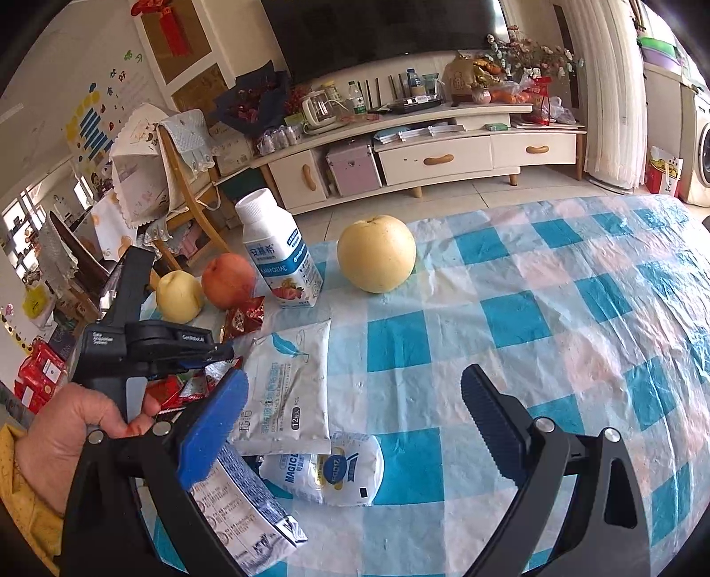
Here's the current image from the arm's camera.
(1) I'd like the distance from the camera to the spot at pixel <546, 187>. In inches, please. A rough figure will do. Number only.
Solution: 43
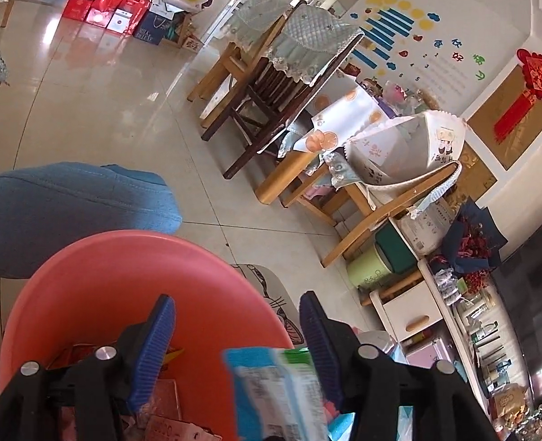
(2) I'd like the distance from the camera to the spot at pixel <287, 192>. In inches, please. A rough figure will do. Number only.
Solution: 65
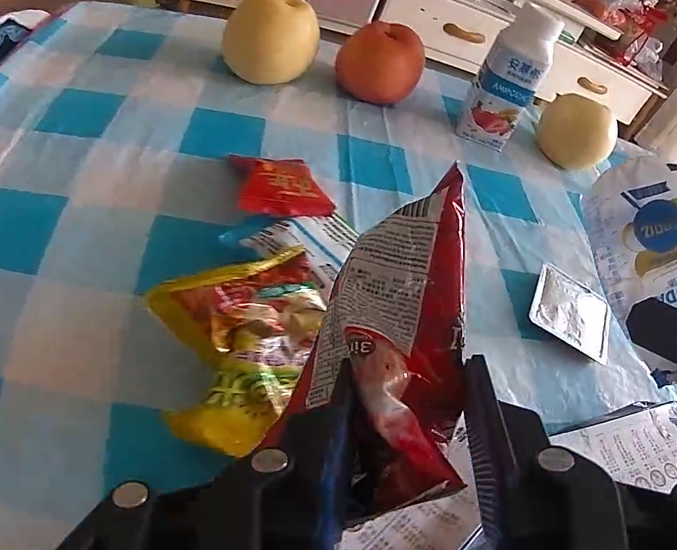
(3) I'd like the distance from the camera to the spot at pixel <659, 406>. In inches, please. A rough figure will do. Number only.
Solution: 9
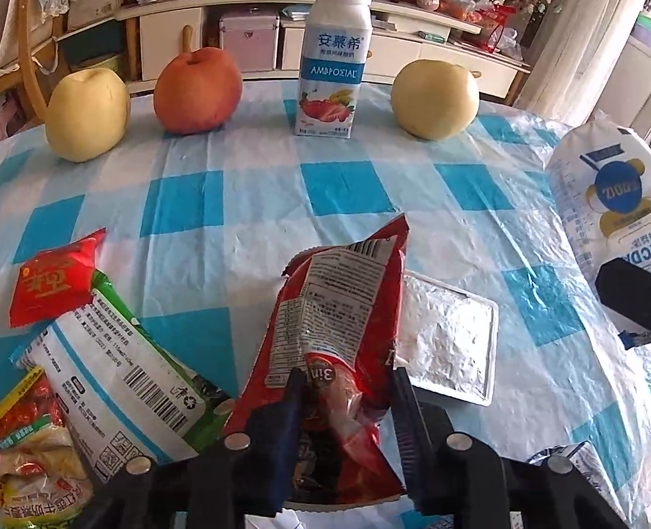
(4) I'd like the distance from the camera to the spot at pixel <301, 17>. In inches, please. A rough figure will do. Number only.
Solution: 40
